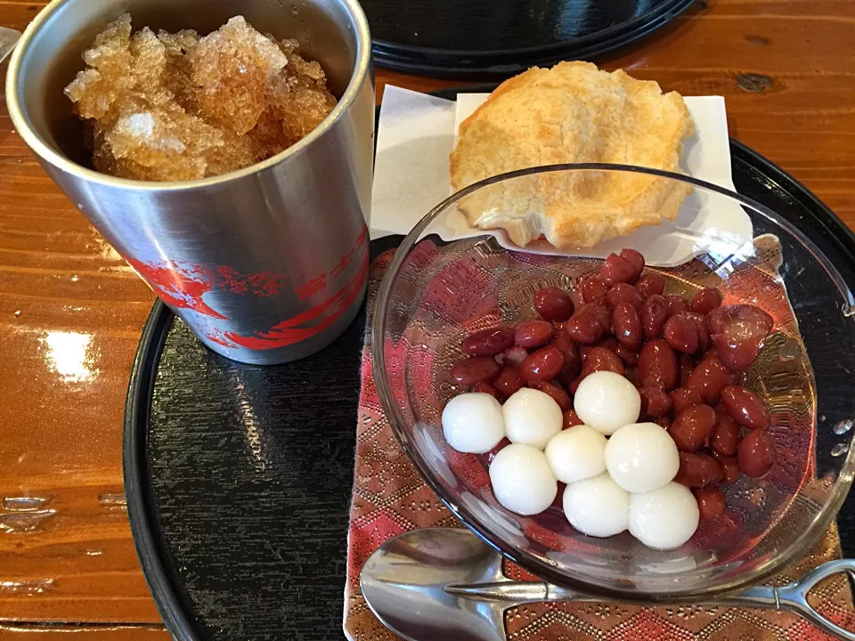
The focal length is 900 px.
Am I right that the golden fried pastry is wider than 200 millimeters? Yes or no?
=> no
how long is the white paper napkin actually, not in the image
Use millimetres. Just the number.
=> 133
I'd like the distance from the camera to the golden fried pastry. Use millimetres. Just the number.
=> 313
